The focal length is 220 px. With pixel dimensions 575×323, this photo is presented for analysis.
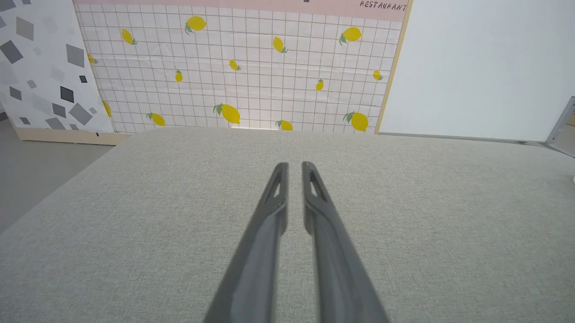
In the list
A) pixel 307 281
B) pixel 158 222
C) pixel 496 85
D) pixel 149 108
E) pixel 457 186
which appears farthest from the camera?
pixel 496 85

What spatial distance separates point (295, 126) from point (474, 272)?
0.836 meters

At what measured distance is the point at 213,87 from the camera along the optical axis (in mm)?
905

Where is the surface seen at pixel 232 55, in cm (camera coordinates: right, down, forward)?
(-21.7, -38.2, 84.2)

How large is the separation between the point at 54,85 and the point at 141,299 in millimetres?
1196

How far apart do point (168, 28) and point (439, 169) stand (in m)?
0.954

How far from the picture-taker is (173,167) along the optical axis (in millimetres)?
339

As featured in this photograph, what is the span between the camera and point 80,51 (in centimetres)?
81.2

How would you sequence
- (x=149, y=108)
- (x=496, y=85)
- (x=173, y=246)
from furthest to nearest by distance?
(x=496, y=85) > (x=149, y=108) > (x=173, y=246)

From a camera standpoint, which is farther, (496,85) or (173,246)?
(496,85)

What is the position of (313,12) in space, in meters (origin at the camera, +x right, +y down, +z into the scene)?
(0.092, -0.508, 0.773)

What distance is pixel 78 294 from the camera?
180 mm

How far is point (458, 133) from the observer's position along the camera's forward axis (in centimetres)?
115.8

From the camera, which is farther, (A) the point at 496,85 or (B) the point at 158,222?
(A) the point at 496,85

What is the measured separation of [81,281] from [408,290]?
301 millimetres

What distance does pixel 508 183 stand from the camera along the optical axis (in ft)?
1.117

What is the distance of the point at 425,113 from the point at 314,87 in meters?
0.622

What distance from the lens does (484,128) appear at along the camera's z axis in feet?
3.772

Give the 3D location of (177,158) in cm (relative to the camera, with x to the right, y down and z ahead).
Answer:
(-18.3, 0.8, 36.0)

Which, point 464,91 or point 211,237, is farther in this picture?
point 464,91

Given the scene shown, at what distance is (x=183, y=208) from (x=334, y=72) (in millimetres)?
797

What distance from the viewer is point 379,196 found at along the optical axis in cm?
29.4

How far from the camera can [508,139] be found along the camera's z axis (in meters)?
1.168
